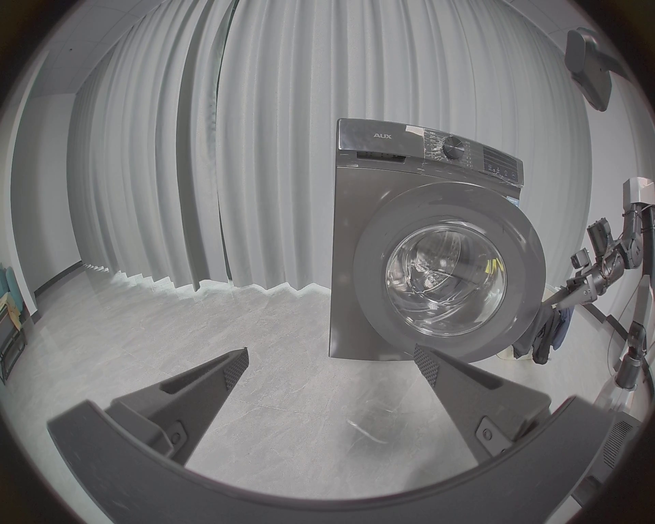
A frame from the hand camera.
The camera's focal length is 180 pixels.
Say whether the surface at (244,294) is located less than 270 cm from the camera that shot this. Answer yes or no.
Yes
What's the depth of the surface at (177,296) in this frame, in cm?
102 cm
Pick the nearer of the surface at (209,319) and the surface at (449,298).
The surface at (449,298)
